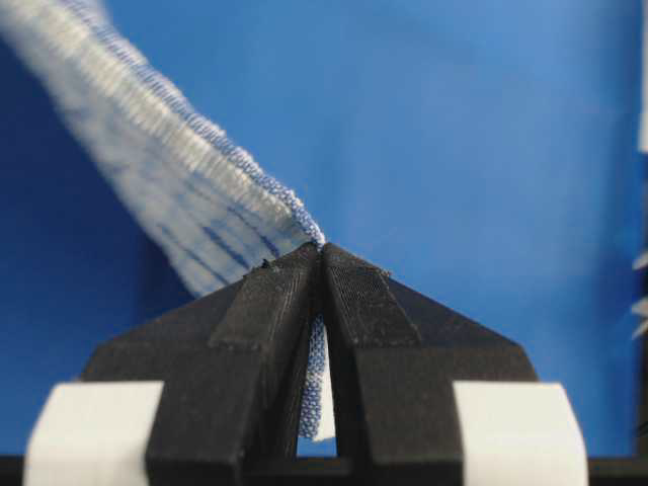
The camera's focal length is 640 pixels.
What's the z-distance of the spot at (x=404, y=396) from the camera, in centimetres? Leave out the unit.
8.3
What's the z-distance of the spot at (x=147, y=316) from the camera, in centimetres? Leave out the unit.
26.5
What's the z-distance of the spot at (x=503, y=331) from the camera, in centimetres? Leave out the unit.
33.9
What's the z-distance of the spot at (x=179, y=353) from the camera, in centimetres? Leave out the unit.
9.2
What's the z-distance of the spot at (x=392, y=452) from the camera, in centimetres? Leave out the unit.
7.3
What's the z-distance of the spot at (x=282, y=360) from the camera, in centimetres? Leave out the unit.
10.8
